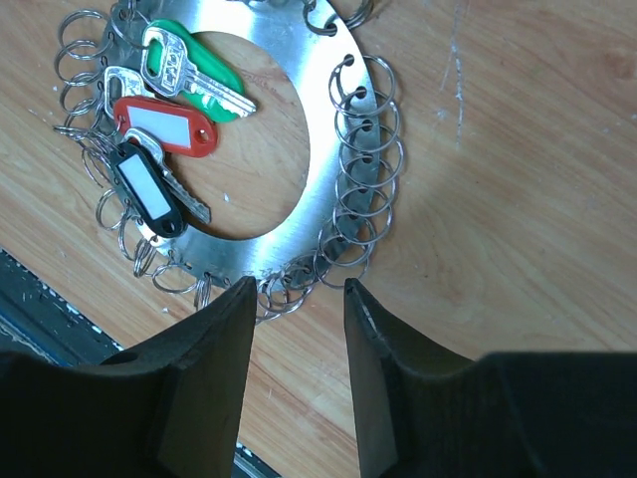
Still short of the red-tagged key @ [182, 128] after the jaws advance 3 cm straight ahead? Answer in JSON.
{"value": true}
How far am I from the silver key @ [144, 139], measured at the fingertips (cm)? Answer in JSON.
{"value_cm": 9.8}
How far to the left or right of where the gripper is pointing is the red-tagged key @ [182, 128] (cm)? Answer in JSON. Count right as positive.
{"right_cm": -5.1}
